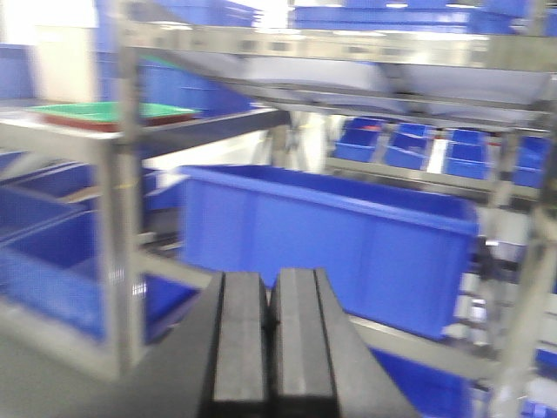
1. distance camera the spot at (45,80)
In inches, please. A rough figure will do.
around 54 in
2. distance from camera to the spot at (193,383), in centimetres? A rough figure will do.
around 7 cm
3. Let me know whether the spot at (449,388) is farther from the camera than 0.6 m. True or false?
true
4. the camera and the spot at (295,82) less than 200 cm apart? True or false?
true
